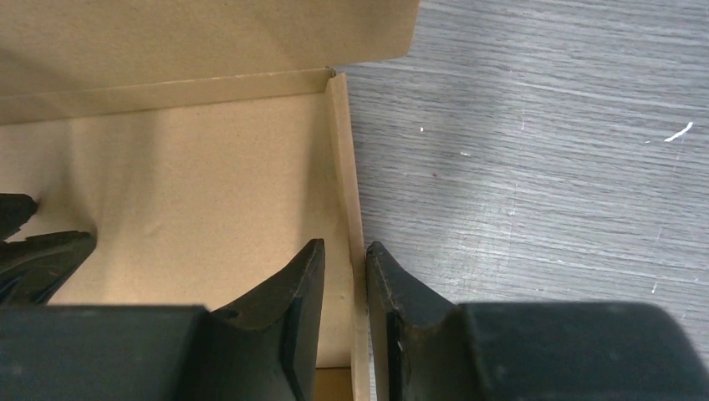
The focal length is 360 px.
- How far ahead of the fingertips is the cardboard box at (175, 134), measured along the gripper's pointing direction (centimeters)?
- That'd be 4.6 cm.
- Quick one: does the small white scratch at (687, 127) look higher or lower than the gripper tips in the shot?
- In the shot, the small white scratch at (687, 127) appears higher than the gripper tips.
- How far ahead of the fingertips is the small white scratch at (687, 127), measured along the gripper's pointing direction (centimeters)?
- That'd be 3.8 cm.
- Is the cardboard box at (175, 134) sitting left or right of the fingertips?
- My answer: left.
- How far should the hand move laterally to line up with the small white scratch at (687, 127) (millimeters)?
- About 144 mm right.
